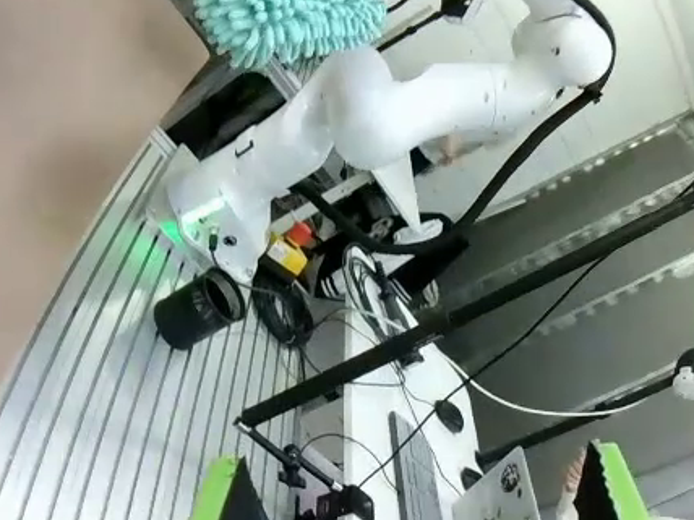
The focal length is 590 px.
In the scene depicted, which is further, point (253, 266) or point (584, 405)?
point (584, 405)

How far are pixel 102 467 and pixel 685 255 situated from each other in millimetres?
3092

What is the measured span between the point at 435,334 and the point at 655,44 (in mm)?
3629

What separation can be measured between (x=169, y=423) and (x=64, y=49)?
1.566ft

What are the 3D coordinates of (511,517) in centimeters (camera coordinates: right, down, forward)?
(27.9, 43.6, 90.4)

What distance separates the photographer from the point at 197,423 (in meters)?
0.744

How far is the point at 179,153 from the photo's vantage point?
100.1cm

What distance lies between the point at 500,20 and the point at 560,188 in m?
1.181

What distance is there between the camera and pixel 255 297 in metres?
1.031

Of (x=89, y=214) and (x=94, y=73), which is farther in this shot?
(x=94, y=73)

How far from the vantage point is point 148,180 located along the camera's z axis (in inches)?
35.77

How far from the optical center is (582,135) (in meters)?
3.713

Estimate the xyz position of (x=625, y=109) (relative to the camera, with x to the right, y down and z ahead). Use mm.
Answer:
(1851, -1045, 3567)

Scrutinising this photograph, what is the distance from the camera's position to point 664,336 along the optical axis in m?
2.617

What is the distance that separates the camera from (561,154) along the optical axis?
381.5 cm

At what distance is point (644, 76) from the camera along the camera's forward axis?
3.419 metres

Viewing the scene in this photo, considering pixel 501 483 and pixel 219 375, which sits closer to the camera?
pixel 219 375
